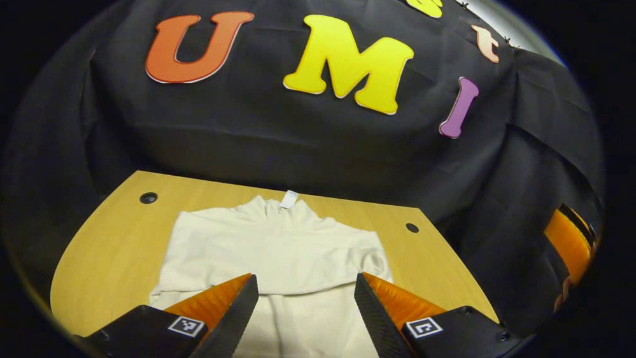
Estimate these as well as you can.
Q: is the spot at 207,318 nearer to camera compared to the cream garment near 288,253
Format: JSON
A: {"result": true}
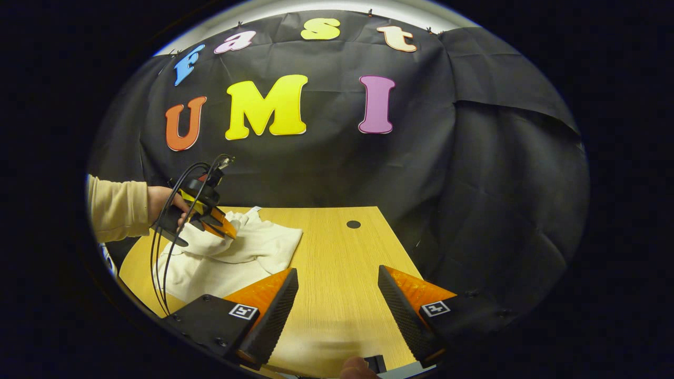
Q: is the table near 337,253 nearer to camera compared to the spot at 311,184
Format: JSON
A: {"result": true}
